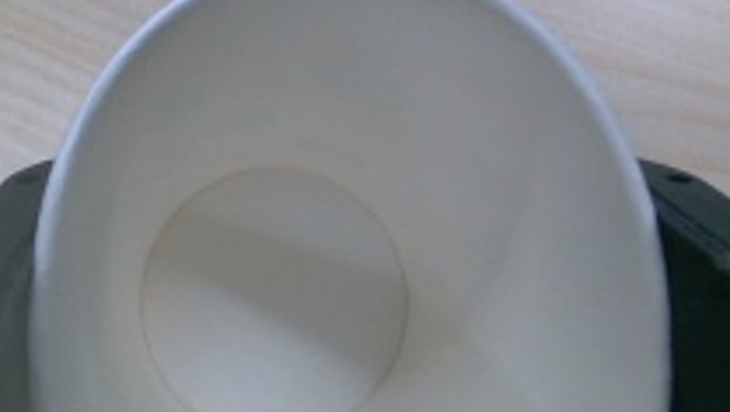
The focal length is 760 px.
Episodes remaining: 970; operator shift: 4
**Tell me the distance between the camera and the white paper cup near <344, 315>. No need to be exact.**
14cm

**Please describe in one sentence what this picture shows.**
The picture shows a close view into an empty white cup with a round base, positioned between two dark gripper fingers above a light wood-grained surface.

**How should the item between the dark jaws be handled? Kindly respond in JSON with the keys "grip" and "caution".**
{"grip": "Hold it gently from opposite outer sides", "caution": "Avoid squeezing hard, as the wall may deform"}

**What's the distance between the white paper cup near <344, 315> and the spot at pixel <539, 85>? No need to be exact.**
7cm

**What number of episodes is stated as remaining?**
970 episodes

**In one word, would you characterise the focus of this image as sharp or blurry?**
Blurry

